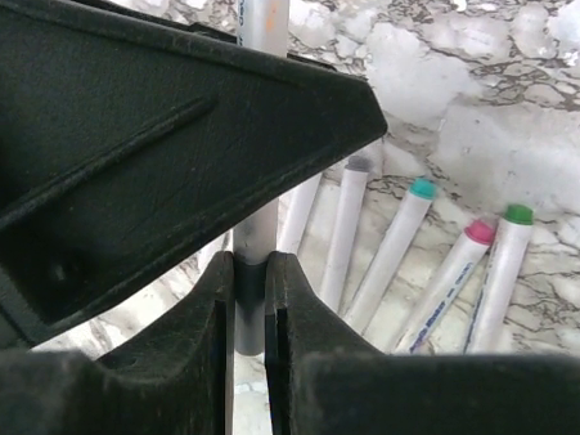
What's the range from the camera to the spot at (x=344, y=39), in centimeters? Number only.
26.6
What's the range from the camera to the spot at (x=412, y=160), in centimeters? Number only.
25.1
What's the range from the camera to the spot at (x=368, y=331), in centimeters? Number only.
27.3
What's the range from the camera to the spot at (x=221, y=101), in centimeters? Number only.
9.9
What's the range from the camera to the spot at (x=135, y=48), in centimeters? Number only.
9.2
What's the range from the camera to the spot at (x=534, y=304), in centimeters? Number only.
22.6
